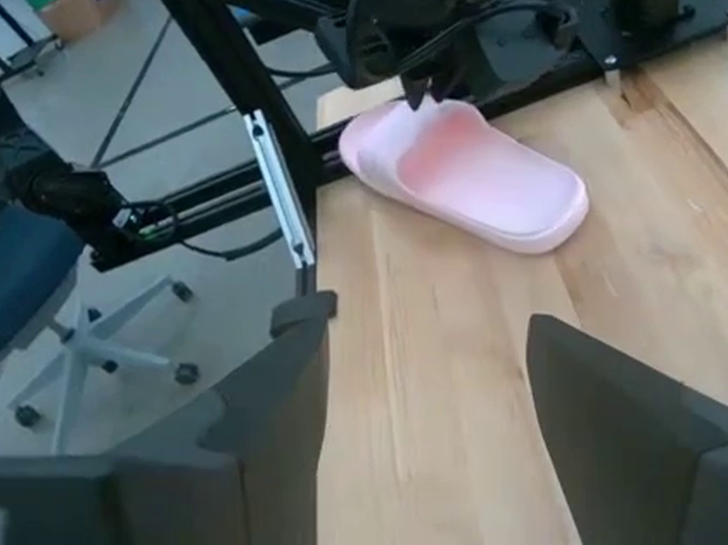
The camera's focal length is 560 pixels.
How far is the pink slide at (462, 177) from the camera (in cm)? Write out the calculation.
Physical size ≈ 9.7 cm
Opposite edges: (443, 221), (487, 121)
Size in the image = √((487 - 443)² + (221 - 121)²) = 109 px
Distance = focal length × physical size / size in the image = 560 × 9.7 / 109 = 49.8 cm
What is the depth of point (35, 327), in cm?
149.5
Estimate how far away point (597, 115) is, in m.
0.501
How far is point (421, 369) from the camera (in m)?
0.400
